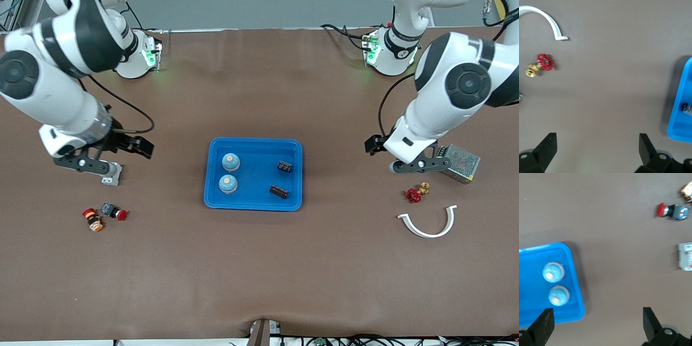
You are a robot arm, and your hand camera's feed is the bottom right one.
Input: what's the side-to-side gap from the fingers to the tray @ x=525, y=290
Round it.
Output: 27 cm left.
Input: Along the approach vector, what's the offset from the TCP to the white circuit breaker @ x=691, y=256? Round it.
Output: 24 cm.
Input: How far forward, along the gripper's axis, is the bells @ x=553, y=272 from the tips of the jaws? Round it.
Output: 29 cm.
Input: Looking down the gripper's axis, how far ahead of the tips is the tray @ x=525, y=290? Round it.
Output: 34 cm.
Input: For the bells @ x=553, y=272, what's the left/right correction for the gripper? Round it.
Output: 15 cm left.
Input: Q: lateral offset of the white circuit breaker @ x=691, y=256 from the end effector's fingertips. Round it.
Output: 23 cm right.
